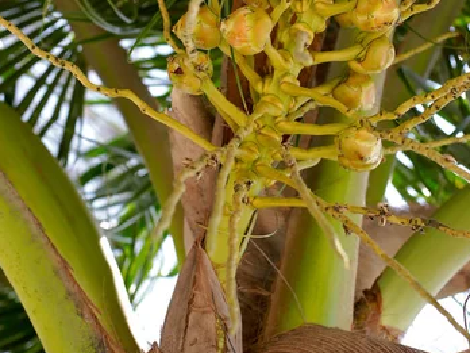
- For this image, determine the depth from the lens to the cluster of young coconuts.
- 42.6 in
